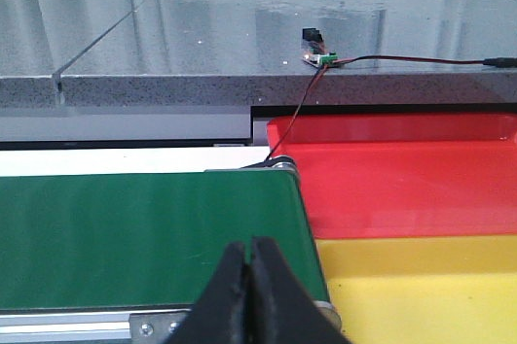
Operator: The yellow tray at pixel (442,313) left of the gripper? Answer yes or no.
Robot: no
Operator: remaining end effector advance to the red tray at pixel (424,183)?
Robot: 35.6 cm along the approach axis.
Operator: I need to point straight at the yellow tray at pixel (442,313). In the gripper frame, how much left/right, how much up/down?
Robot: Go 13.5 cm right and 15.6 cm down.
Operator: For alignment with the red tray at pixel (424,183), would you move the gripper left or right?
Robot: I'm going with right.
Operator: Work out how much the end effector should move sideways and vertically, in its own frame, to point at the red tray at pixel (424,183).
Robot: It's 18.6 cm right and 14.0 cm down.
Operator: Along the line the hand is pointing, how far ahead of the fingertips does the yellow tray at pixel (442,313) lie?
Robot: 17.3 cm more.
